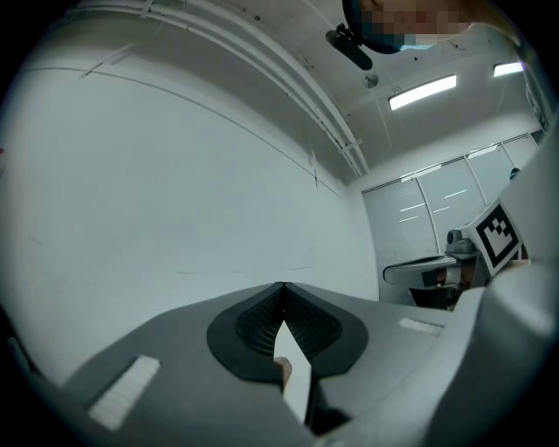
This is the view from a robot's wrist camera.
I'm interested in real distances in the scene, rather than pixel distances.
1. Kindly provide the distance between pixel (353, 269) and pixel (323, 207).
1.07 meters
2. Compare the depth of pixel (319, 137) and pixel (338, 251). Which is farther?
pixel (319, 137)
3. From where the camera stands, is pixel (358, 195) or pixel (380, 224) closer?
pixel (380, 224)
4. the depth at pixel (186, 126)?
0.58 meters
5. what depth is pixel (323, 207) at
1.52 meters
6. How far does the camera sit from pixel (353, 269)?
1.75 meters
